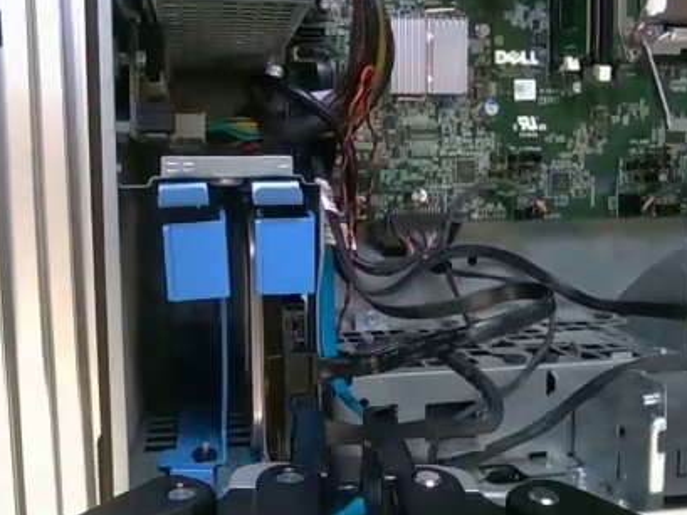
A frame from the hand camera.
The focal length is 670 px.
From where the camera is, is the surface at (607, 66) the more distant one compared to the surface at (630, 395)?
a: No b: Yes
Answer: b
From where the camera is, is the surface at (182, 67) the more distant one compared to the surface at (659, 393)?
a: No b: Yes
Answer: b
From where the camera is, is the surface at (548, 423) the more distant one compared to the surface at (61, 274)?
a: No b: Yes
Answer: a
How far from the camera would you say the surface at (434, 198) is?
a: 56.9 cm b: 37.9 cm
Answer: b
